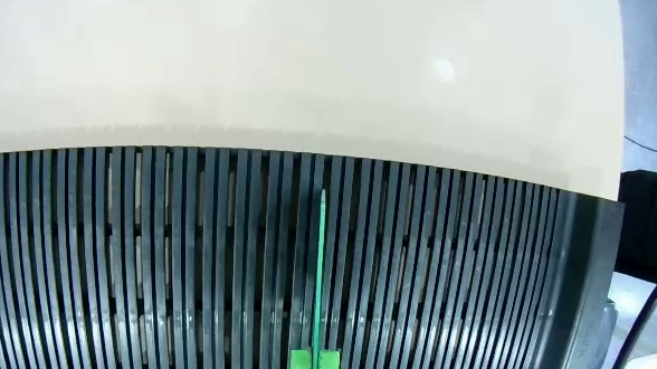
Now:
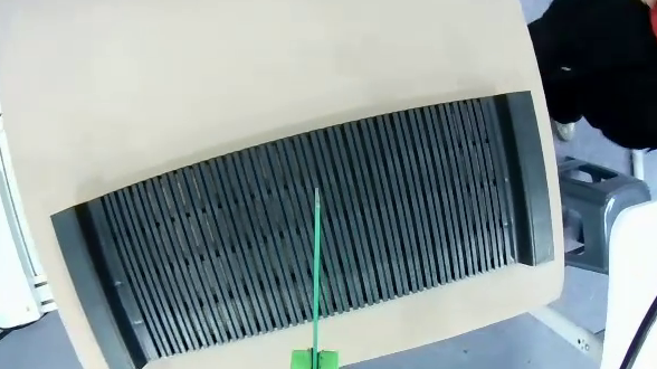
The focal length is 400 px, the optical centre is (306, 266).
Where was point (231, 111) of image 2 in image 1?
[186, 79]
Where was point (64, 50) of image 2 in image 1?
out of view
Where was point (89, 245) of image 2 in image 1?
out of view
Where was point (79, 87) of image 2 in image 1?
out of view
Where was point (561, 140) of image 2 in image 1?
hidden
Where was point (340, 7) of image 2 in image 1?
out of view
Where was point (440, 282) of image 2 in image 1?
out of view
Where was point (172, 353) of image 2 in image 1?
out of view
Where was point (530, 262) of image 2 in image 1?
out of view
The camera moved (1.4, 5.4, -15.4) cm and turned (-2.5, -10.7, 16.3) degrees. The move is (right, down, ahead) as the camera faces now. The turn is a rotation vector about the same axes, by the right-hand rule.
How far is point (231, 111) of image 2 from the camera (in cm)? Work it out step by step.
Same point in image 1: (186, 79)
Lens distortion: too large to triangulate
Depth ≈ 35.9 cm
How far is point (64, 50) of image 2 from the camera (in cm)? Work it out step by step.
Same point in image 1: out of view, so can't triangulate
Depth ≈ 32.4 cm
